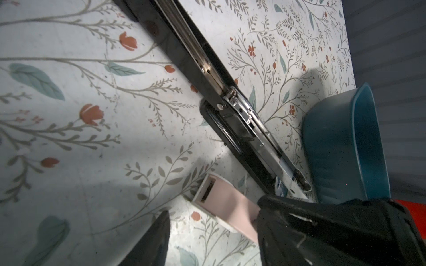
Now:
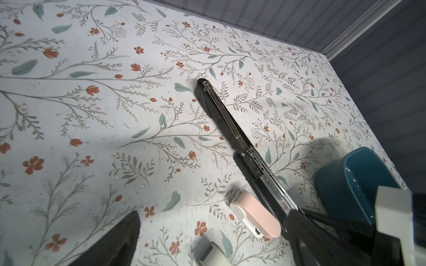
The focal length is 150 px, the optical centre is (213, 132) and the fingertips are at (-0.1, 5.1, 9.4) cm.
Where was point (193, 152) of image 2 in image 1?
[96, 108]
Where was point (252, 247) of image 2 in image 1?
[227, 244]
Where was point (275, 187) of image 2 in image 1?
[271, 155]
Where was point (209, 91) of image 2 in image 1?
out of view
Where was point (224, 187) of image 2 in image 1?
[180, 170]
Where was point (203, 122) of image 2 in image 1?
[117, 23]
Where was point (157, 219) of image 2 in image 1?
out of view
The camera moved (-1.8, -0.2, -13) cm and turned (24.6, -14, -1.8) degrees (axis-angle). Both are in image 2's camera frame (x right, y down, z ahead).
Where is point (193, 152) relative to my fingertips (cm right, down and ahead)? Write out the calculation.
Match in image 1: (96, 108)
Lens distortion: small
With the camera's turn undone = (96, 108) rotated by (-24.6, 14, 1.8) degrees = (145, 170)
Shift in x = 145 − 193 = -48 px
Pixels from centre = 145 − 213 = -68 px
Depth = (focal length × move right − pixels from centre × move ahead) / shift = (150 × (-1.8) − (-68) × (-13)) / (-48) = (-270 − 884) / (-48) = -1154 / (-48) = 24.0 cm
Right of the camera ≈ -3.1 cm
Down from the camera ≈ 2.9 cm
From the fingertips = (right, down, depth) − fingertips = (-3.1, 2.9, 24.0) − (-0.1, 5.1, 9.4) = (-3.0, -2.2, 14.6) cm
If I closed now, would that point be between the fingertips? no
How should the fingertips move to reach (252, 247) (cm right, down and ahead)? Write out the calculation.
Match in image 1: (227, 244)
Lens distortion: small
With the camera's turn undone = (227, 244) rotated by (-24.6, 14, 1.8) degrees = (283, 428)
Shift in y = 428 − 247 = 181 px
Pixels from centre = 428 − 132 = 296 px
Depth = (focal length × move down − pixels from centre × move ahead) / shift = (150 × (-0.2) − 296 × (-13)) / 181 = (-30 − (-3848)) / 181 = 3818 / 181 = 21.1 cm
Right of the camera ≈ 5.5 cm
Down from the camera ≈ 15.1 cm
From the fingertips = (right, down, depth) − fingertips = (5.5, 15.1, 21.1) − (-0.1, 5.1, 9.4) = (5.6, 10.0, 11.7) cm
If I closed now, would that point be between the fingertips? no
